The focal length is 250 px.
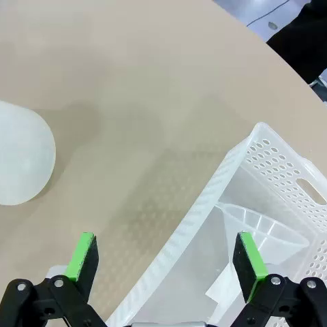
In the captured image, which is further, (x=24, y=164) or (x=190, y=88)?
(x=190, y=88)

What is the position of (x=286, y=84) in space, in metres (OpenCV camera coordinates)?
(0.186, -0.119, 0.328)

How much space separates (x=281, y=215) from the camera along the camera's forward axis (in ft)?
0.960

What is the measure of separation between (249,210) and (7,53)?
0.370 metres

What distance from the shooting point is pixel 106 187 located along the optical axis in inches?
10.09

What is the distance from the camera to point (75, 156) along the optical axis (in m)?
0.255

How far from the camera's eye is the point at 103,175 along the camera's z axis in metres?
0.257

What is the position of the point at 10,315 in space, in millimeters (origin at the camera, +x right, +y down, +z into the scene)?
(-55, 55, 65)

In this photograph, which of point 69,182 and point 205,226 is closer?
point 69,182

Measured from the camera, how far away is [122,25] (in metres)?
0.291

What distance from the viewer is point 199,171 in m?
0.279

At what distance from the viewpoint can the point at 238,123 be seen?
29.9 centimetres

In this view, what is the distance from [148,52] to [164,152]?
0.131 metres

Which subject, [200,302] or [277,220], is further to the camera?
[277,220]

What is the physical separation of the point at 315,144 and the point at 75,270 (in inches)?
14.06

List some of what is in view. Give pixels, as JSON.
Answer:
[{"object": "clear funnel", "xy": [261, 228]}]

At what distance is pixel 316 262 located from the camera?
0.902 feet

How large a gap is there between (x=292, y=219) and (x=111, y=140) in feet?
0.826
